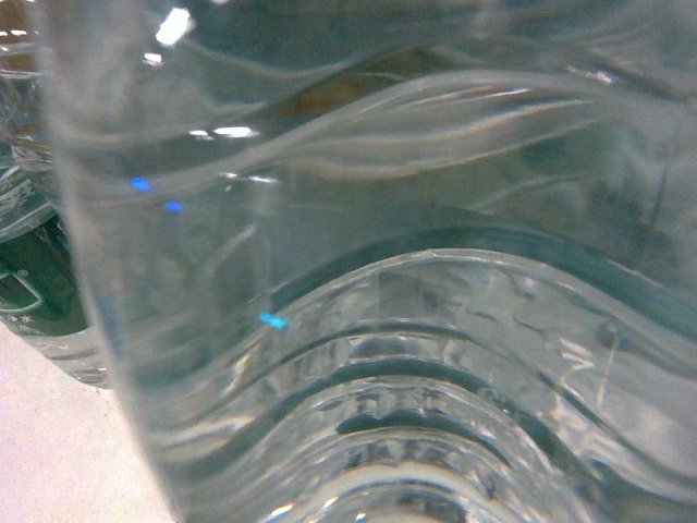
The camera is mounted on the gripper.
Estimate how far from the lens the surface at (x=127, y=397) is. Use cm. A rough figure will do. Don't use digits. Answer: twenty-three centimetres
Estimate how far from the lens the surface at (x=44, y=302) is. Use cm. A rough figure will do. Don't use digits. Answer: fifteen centimetres
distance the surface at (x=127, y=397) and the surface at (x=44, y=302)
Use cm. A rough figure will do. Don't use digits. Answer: ten centimetres
